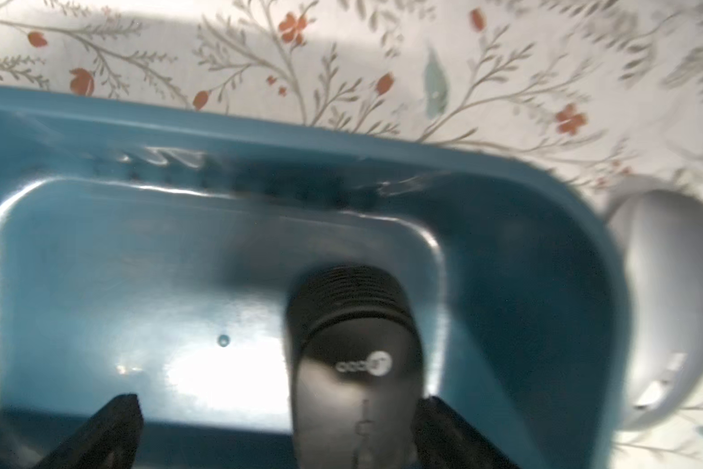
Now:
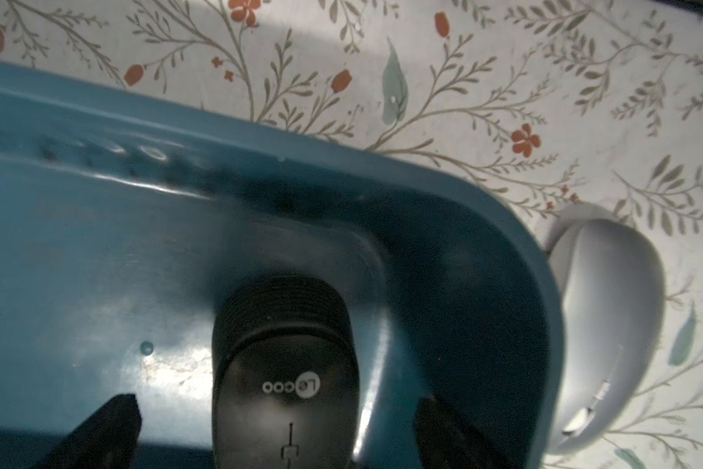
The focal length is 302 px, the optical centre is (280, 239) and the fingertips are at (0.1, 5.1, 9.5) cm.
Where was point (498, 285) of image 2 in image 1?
[555, 253]
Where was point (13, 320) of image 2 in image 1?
[109, 321]
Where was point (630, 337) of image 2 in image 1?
[701, 305]
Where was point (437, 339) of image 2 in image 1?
[497, 314]
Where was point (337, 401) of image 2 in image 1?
[408, 377]
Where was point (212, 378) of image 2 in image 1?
[286, 364]
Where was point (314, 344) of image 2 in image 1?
[382, 325]
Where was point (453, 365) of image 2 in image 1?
[516, 338]
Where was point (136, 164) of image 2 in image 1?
[207, 176]
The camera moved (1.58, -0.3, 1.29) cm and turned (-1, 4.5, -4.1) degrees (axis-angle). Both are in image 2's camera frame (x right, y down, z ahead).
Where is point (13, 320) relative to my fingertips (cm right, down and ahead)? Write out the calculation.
In image 1: (109, 321)
Lens distortion: small
Corrected for the turn = (109, 321) rotated by (1, -4.5, 4.1) degrees = (71, 305)
Disparity in x = 71 - 13 = 58 px
Pixels from centre = 71 - 280 = -209 px
Depth = (focal length · move right - pixels from centre · move ahead) / disparity = (302 · 1.58 - (-209) · 1.29) / 58 = (477.16 - (-269.61)) / 58 = 746.77 / 58 = 12.9 cm
Right of the camera ≈ -11.4 cm
Down from the camera ≈ 3.2 cm
Offset = (right, down, depth) - fingertips = (-11.4, 3.2, 12.9) - (0.1, 5.1, 9.5) = (-11.5, -1.9, 3.4) cm
Between the fingers? no
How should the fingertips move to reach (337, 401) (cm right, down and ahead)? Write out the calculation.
In image 1: (408, 377)
Lens distortion: small
Corrected for the turn = (408, 377) rotated by (1, -4.5, 4.1) degrees = (371, 375)
Disparity in x = 371 - 337 = 34 px
Pixels from centre = 371 - 280 = 91 px
Depth = (focal length · move right - pixels from centre · move ahead) / disparity = (302 · 1.58 - 91 · 1.29) / 34 = (477.16 - 117.39) / 34 = 359.77 / 34 = 10.6 cm
Right of the camera ≈ 2.0 cm
Down from the camera ≈ 5.3 cm
Offset = (right, down, depth) - fingertips = (2.0, 5.3, 10.6) - (0.1, 5.1, 9.5) = (1.9, 0.2, 1.1) cm
Between the fingers? maybe
